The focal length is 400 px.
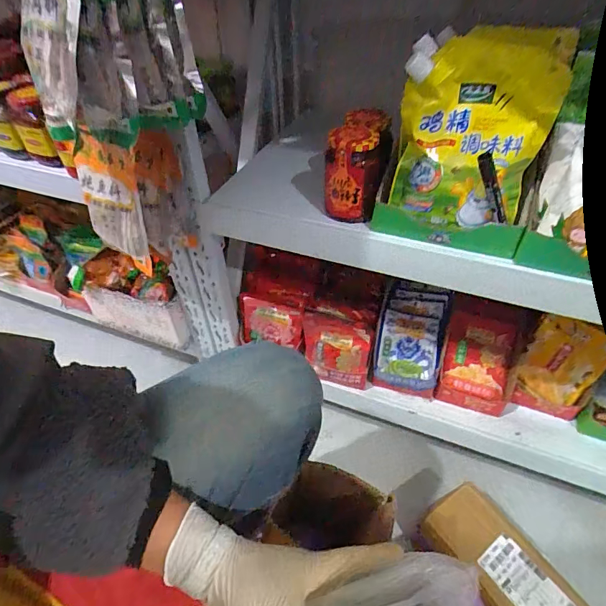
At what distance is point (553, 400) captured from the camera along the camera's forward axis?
71.4 cm

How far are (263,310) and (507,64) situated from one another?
1.668 feet

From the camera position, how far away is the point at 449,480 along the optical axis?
84.7 cm

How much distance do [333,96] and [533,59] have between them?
481 millimetres

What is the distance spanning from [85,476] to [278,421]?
0.17m

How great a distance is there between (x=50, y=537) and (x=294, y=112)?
2.408 ft

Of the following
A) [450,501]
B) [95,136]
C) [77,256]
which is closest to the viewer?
[95,136]

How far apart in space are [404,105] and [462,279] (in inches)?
8.28

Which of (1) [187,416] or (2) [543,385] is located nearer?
(1) [187,416]

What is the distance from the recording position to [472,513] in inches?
26.22

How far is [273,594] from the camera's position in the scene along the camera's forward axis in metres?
0.28

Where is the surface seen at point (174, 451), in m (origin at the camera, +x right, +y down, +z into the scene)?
(-0.123, 0.141, 0.384)

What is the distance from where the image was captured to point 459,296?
79.4cm

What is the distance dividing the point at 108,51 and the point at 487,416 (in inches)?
29.42

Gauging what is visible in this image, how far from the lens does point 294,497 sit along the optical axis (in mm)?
553

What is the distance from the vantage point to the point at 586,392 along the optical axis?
682 mm

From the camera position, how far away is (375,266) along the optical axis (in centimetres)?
51.8

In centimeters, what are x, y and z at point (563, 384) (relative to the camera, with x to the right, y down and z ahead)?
(45.8, 14.3, 70.6)

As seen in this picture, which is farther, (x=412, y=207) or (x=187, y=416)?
(x=412, y=207)

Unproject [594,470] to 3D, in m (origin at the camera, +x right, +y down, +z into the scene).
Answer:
(0.479, 0.275, 0.659)

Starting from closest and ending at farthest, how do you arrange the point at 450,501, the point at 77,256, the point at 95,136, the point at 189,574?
the point at 189,574 < the point at 95,136 < the point at 450,501 < the point at 77,256

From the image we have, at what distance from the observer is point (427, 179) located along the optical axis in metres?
0.44

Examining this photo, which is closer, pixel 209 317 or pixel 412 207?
pixel 412 207
